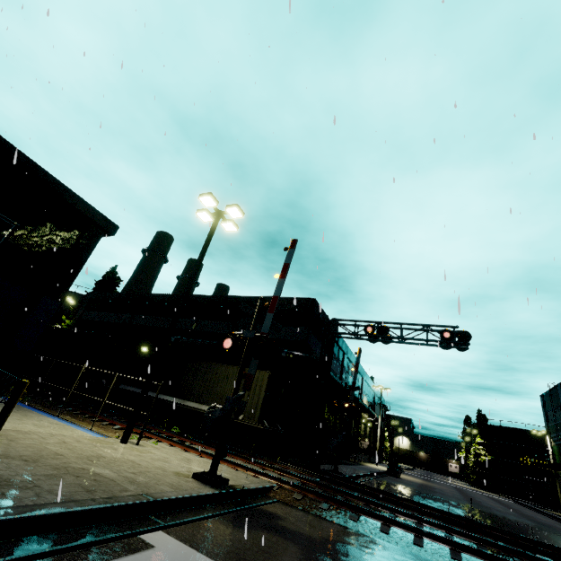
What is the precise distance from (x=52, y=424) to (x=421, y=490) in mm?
25990

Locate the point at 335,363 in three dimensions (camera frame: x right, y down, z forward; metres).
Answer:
(5.35, 8.26, 28.05)

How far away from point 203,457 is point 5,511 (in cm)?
807

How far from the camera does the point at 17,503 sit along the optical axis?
3.71 metres

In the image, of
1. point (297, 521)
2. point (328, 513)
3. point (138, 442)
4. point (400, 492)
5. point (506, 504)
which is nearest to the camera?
point (297, 521)

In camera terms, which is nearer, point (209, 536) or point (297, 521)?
point (209, 536)

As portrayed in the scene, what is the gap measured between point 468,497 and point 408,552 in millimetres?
30153

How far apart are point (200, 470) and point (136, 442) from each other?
9.52 ft

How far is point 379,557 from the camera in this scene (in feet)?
19.3

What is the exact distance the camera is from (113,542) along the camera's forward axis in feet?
12.9

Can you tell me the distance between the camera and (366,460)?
41.6 meters

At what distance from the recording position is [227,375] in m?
16.8

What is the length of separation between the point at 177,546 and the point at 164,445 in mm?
7727

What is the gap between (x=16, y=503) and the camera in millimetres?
3708

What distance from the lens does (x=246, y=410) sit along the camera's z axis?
603 inches

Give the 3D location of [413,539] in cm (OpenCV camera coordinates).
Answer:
(327, 640, 705)

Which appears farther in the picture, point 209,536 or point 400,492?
point 400,492

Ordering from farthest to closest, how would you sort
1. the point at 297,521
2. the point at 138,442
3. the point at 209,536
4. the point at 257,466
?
the point at 257,466 > the point at 138,442 > the point at 297,521 > the point at 209,536

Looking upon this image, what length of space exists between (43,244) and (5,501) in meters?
16.4

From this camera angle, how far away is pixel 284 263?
995 cm

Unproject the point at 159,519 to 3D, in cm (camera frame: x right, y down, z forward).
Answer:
(-204, 403, 485)

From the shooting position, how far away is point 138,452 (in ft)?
28.1
